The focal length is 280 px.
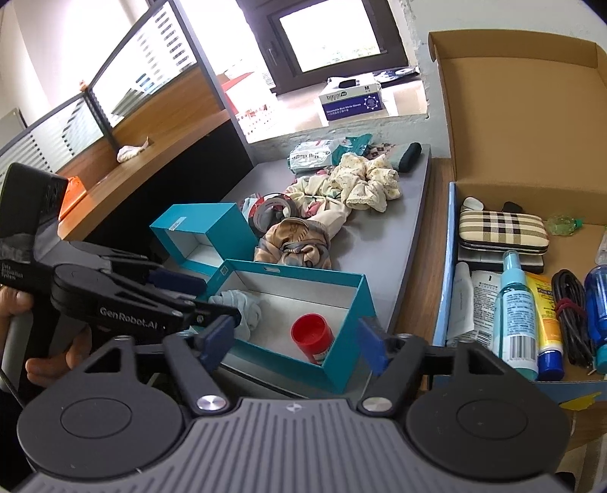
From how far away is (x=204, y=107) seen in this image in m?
0.576

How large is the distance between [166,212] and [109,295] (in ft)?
0.980

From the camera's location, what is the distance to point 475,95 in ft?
0.973

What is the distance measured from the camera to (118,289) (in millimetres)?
143

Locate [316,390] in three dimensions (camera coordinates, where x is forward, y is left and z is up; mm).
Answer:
(211, -16, -111)

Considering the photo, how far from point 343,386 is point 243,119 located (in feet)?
2.073

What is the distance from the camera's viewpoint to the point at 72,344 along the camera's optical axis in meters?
0.157

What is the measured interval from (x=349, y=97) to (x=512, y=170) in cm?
37.4

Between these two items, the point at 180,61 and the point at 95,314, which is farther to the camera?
the point at 180,61

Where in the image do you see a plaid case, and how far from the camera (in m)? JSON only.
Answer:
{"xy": [505, 230], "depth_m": 0.230}

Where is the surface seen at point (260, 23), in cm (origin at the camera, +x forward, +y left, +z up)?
(112.8, 19.4, 123.5)

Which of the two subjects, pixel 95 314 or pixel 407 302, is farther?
pixel 407 302

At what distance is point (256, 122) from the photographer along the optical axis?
0.672 m

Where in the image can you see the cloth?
(243, 307)

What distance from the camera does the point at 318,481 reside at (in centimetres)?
3.4

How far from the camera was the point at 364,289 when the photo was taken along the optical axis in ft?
0.700

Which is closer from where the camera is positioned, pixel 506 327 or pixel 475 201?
pixel 506 327

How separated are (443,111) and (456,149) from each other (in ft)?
0.534

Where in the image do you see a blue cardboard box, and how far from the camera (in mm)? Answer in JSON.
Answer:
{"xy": [452, 266], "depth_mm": 221}

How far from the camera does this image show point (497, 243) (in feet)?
0.752
